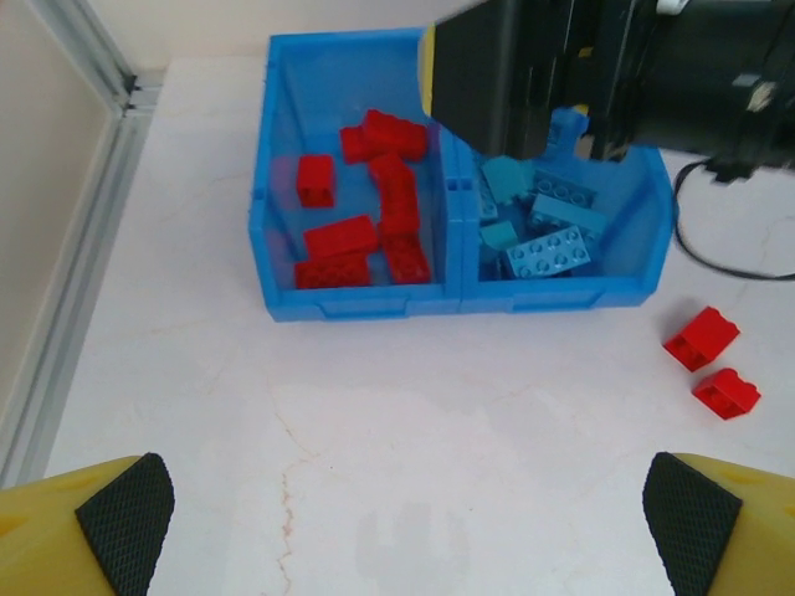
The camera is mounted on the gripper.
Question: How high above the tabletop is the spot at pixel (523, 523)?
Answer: 0.000m

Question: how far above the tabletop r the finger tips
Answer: 0.300m

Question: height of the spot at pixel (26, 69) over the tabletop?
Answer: 0.072m

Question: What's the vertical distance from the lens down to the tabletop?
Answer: 0.399m

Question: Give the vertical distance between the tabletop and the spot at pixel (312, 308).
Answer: 0.047m

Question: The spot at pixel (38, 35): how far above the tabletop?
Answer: 0.075m

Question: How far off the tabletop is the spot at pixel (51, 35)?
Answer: 0.065m

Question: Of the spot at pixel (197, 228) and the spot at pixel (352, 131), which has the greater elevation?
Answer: the spot at pixel (352, 131)

